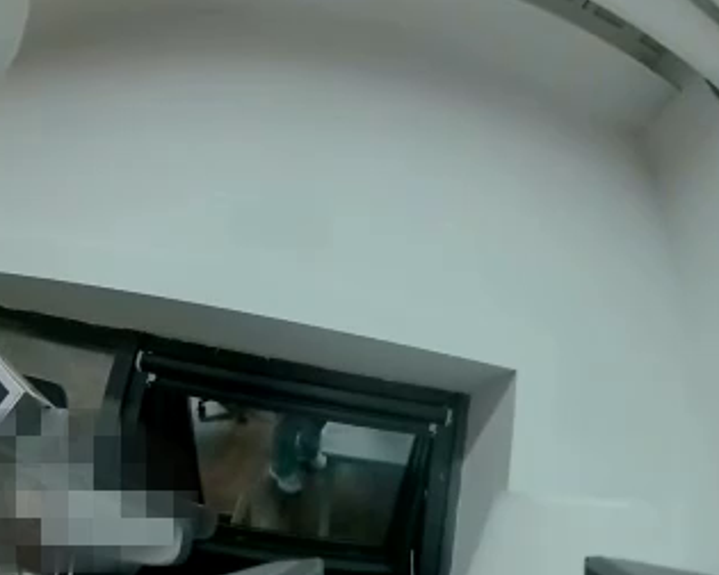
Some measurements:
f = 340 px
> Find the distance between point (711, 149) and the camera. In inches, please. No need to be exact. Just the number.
31
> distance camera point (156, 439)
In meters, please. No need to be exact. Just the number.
0.89
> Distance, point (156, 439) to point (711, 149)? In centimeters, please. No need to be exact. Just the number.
192
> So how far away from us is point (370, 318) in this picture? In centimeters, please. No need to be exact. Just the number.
67
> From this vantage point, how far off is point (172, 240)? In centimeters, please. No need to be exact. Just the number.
73
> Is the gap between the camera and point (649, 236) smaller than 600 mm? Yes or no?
no
